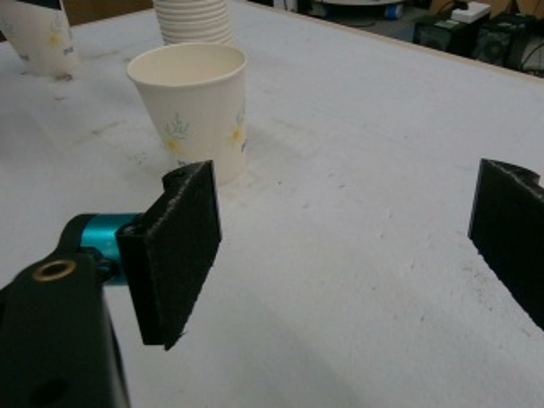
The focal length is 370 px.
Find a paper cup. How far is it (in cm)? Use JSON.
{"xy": [198, 130], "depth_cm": 23.2}
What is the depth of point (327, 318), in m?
0.186
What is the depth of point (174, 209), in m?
0.085
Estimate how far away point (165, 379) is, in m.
0.163
